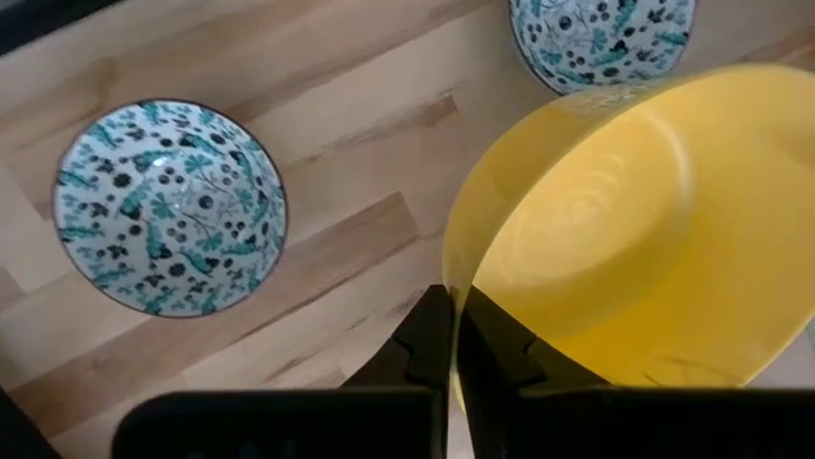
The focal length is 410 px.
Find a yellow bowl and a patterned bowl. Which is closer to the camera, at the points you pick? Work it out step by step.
Yellow bowl: pixel (632, 227), depth ≈ 15.0 cm
Patterned bowl: pixel (171, 218), depth ≈ 26.9 cm
Depths: 15.0 < 26.9
Answer: yellow bowl
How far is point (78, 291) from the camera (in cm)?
28.1
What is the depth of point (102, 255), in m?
0.235
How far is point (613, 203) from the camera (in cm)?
14.4
